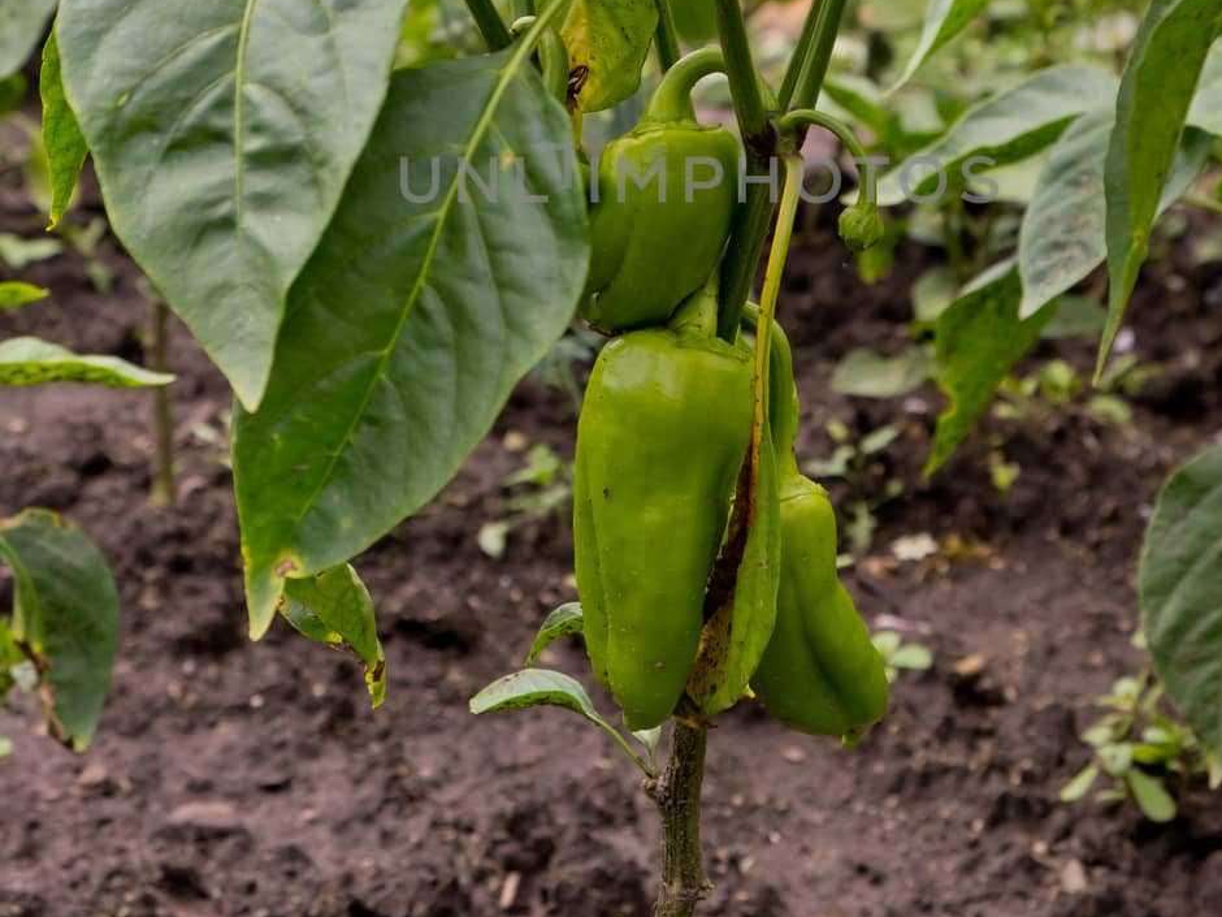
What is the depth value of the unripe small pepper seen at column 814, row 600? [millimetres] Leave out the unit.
678
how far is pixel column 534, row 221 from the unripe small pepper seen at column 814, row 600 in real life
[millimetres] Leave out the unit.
139
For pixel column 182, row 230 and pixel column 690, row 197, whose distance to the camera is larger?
pixel column 690, row 197
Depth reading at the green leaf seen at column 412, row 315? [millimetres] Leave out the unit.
578
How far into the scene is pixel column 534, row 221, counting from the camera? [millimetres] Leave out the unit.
588
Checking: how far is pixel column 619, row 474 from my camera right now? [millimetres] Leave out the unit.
644
